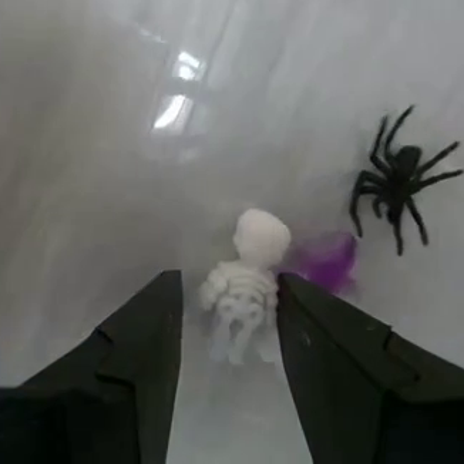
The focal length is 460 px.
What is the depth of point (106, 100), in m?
0.095
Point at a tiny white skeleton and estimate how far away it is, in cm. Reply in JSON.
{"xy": [238, 288], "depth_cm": 10.5}
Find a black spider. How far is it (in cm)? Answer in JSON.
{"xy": [397, 184], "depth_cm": 11.4}
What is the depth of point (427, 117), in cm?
11.5
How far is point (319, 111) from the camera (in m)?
0.107
